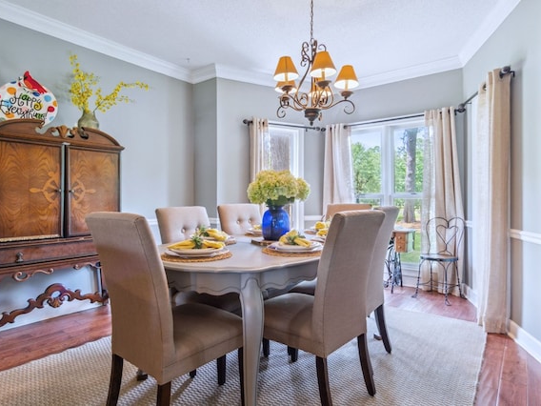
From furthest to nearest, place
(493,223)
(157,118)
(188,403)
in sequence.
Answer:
(157,118) > (493,223) > (188,403)

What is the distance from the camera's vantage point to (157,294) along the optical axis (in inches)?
54.9

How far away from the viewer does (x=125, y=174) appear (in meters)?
3.65

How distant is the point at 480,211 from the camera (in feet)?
10.4

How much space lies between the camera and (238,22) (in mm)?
3107

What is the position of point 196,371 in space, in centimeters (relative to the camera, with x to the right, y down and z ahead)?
(-47, 106, 215)

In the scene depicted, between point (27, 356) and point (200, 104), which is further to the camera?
point (200, 104)

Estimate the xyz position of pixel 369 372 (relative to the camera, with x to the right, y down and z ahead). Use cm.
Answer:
(54, 92, 190)

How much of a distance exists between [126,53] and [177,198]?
5.56ft

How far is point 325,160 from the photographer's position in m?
4.73

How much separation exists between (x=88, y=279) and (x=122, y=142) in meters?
1.45

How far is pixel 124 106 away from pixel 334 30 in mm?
2282

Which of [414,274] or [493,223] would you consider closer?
[493,223]

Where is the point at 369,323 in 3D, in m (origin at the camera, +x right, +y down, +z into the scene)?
(0.85, 1.05, 3.02)

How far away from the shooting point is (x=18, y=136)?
251cm

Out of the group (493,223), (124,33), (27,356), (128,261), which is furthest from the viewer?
(124,33)

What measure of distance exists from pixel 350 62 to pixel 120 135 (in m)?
2.73

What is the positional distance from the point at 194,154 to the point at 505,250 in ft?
11.1

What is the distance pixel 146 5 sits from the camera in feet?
9.21

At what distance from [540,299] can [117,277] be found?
269cm

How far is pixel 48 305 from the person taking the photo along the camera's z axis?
298 centimetres

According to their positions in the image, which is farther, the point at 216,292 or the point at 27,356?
the point at 27,356

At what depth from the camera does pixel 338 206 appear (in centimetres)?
343
